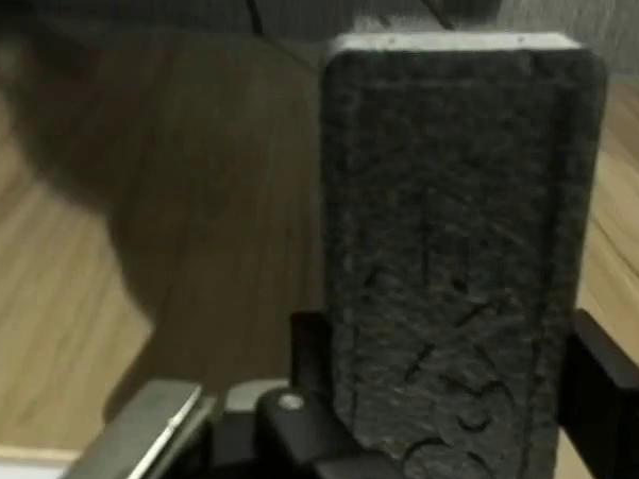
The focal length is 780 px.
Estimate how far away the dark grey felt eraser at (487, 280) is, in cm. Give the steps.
Physical span ≈ 4.9 cm
Edges: (324, 279), (578, 281)
Apparent span = √((578 − 324)² + (281 − 279)²) = 254 px
Distance = focal length × physical span ÷ apparent span = 780 × 4.9 ÷ 254 = 15.0 cm
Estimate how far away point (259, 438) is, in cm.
11.9
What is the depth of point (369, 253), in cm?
15.1
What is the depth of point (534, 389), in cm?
15.5
